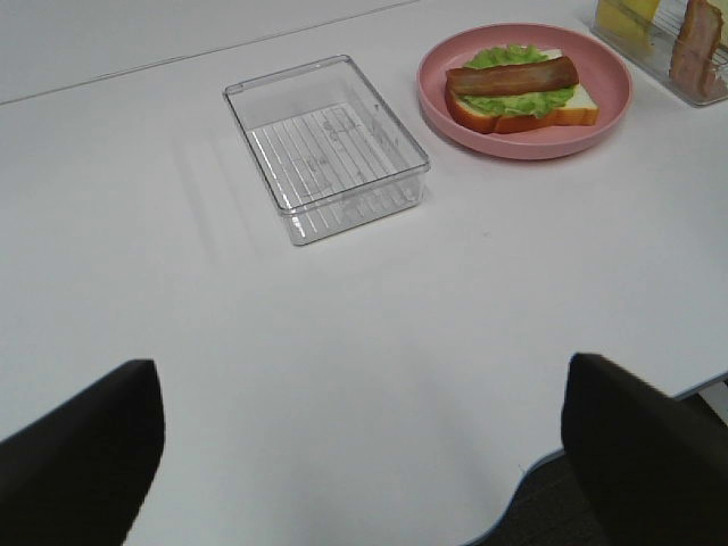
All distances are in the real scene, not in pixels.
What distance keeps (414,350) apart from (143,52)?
518 millimetres

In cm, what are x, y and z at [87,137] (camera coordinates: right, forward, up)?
(-28.4, 58.5, 11.5)

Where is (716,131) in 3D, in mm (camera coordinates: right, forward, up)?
(341, 545, 112)

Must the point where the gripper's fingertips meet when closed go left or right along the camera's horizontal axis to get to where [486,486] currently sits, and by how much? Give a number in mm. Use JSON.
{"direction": "right", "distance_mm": 75}

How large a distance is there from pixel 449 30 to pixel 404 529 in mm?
568

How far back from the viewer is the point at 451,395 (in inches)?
14.97

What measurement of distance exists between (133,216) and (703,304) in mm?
470

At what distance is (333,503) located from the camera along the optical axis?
1.111 feet

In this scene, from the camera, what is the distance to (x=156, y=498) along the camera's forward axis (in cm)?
34.6

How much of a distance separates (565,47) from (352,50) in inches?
9.47

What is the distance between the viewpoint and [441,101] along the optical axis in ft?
1.909

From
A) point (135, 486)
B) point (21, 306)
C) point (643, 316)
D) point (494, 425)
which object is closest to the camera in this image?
point (135, 486)

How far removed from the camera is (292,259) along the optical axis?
0.465 m

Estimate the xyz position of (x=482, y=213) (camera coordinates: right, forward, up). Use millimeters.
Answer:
(105, 489, 30)

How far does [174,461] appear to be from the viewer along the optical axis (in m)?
0.360

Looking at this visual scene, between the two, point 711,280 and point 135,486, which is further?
point 711,280

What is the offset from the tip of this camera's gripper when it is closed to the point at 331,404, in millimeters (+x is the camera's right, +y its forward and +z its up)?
(-20, 259, -74)

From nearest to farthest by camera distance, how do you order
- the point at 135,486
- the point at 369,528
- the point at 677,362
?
1. the point at 135,486
2. the point at 369,528
3. the point at 677,362

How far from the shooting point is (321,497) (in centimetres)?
34.1

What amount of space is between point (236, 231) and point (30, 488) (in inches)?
16.61

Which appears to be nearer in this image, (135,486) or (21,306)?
(135,486)

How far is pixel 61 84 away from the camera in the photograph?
2.136 ft

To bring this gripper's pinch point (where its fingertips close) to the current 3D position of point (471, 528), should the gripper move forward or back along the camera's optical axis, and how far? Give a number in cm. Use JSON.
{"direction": "forward", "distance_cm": 20.5}

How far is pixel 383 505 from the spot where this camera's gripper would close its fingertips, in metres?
0.248

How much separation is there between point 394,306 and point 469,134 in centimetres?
19.1

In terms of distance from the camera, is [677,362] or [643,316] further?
[643,316]

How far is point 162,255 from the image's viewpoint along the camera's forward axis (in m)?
0.475
